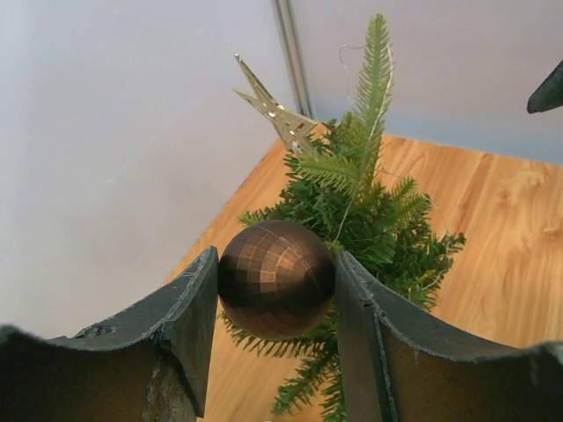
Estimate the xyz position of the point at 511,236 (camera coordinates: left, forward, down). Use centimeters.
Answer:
(-37.9, 62.2, 4.1)

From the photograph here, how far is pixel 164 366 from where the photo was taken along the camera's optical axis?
0.232 feet

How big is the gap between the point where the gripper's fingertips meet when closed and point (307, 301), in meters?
0.022

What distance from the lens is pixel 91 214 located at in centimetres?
56.7

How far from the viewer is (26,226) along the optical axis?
1.614 feet

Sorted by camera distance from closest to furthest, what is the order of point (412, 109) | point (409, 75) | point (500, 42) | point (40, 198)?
1. point (40, 198)
2. point (500, 42)
3. point (409, 75)
4. point (412, 109)

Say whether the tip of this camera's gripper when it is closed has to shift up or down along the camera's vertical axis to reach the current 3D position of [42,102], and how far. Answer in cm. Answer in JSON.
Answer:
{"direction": "up", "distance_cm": 15.5}

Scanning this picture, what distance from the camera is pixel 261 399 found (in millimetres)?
547

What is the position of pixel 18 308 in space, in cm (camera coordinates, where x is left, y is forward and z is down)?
(35.7, 50.8, 13.2)

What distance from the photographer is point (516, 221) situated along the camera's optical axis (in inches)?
25.02

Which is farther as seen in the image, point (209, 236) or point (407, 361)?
point (209, 236)

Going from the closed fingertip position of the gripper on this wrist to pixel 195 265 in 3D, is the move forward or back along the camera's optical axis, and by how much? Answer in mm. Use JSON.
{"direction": "back", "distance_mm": 27}

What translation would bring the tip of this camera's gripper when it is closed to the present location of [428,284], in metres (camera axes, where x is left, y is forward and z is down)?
(-0.116, 0.146, 0.038)

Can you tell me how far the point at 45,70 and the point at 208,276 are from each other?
0.479 metres

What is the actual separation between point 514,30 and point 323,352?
0.602 m

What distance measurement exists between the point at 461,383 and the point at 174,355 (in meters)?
0.053

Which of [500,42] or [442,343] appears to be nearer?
[442,343]

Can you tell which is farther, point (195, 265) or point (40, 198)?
point (40, 198)

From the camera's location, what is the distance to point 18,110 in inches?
17.81

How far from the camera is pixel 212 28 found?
2.199ft

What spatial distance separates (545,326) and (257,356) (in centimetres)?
41.7

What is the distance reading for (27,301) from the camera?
1.698 feet

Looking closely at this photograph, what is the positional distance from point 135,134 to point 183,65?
14.7 cm

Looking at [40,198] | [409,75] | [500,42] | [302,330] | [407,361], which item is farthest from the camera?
[409,75]

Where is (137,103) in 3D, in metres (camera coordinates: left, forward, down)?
(0.222, 0.584, -0.166)

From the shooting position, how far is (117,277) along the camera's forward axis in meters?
0.633

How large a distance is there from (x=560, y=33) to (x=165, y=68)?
0.623m
